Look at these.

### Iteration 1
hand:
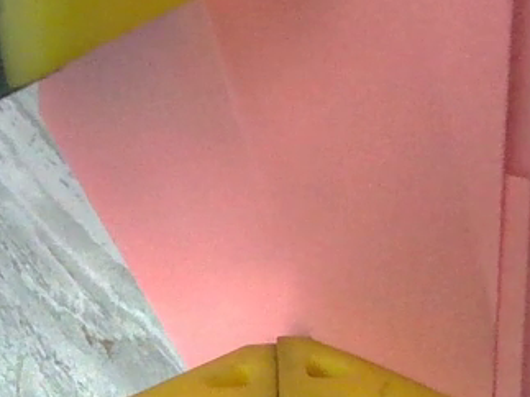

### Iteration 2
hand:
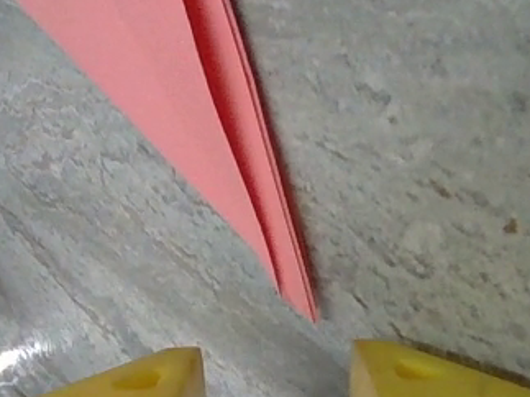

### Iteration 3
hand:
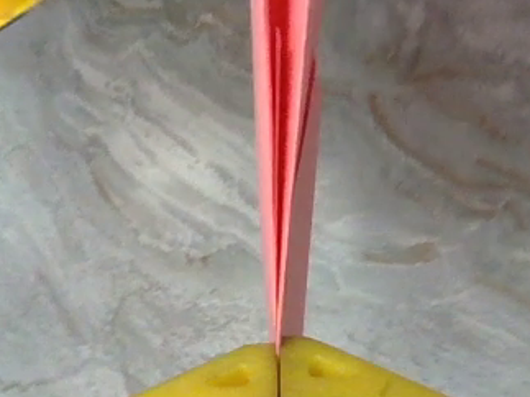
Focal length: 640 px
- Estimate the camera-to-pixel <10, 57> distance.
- Approximately 12.6 in.
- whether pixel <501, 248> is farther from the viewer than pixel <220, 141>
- No.
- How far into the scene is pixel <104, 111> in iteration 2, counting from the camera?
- Approximately 5.3 in.
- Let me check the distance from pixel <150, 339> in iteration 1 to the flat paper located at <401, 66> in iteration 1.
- Approximately 3.1 in.
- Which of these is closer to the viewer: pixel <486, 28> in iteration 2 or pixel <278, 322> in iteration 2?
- Pixel <486, 28> in iteration 2.
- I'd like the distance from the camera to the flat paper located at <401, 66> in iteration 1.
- Approximately 2.7 in.
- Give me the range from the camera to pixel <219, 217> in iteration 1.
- Approximately 3.9 in.
